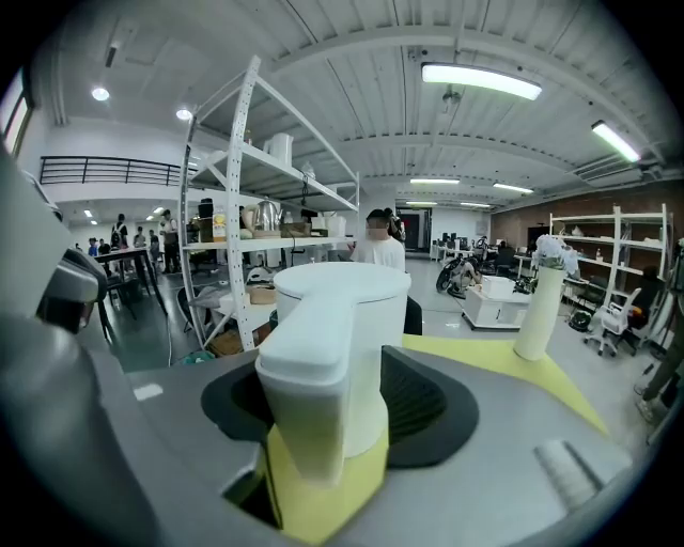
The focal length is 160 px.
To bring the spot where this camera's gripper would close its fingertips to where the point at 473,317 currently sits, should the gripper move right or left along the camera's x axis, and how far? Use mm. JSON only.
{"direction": "right", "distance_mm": 1591}

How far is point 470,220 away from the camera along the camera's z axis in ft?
13.617

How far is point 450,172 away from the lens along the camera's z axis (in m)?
3.436

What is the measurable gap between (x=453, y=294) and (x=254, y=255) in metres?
4.678

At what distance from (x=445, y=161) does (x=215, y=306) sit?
466.3 cm

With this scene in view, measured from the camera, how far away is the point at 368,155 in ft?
10.452

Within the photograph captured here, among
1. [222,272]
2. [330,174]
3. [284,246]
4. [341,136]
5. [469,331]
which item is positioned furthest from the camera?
[222,272]

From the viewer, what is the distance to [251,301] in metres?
0.839

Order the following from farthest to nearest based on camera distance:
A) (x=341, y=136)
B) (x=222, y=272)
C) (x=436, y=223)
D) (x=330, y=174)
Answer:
(x=436, y=223), (x=222, y=272), (x=341, y=136), (x=330, y=174)

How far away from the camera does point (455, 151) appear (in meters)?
2.428

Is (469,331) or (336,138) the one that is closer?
(469,331)

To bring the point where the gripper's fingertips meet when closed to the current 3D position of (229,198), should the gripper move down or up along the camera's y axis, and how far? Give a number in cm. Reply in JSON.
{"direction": "up", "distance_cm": 32.3}

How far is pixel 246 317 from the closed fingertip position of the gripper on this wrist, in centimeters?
69.0

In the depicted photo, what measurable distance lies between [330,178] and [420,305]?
7.666 ft

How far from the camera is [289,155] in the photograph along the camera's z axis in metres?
0.901

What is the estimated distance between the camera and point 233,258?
576 millimetres

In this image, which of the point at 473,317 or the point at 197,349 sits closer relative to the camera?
the point at 197,349

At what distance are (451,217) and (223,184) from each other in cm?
572.9

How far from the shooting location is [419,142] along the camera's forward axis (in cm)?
222.5

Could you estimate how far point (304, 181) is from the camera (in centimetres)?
93.2

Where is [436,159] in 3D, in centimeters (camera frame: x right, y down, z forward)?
(219.5, -246.0, 294.7)

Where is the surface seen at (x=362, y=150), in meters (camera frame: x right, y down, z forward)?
(0.450, -2.300, 2.732)

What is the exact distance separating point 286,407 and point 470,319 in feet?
7.623

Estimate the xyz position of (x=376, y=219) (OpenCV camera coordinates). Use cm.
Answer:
(34.3, -45.1, 144.8)

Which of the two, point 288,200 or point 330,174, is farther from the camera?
point 330,174

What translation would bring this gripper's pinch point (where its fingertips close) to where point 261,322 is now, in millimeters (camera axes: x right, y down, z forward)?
(-373, 209, 614)

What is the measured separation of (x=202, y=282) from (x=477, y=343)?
3755mm
